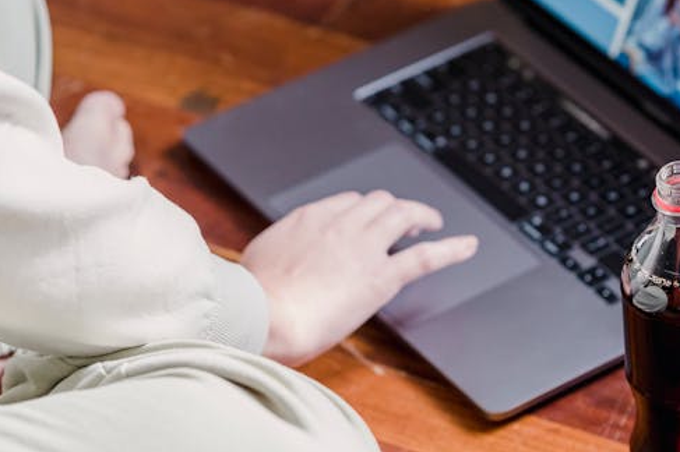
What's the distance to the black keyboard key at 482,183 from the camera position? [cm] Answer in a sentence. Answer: The black keyboard key at 482,183 is at a depth of 177.5 centimetres.
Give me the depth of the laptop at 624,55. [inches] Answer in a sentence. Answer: The distance from the camera to the laptop at 624,55 is 71.1 inches.
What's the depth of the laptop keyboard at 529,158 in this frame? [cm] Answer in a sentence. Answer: The estimated depth of the laptop keyboard at 529,158 from the camera is 178.5 centimetres.
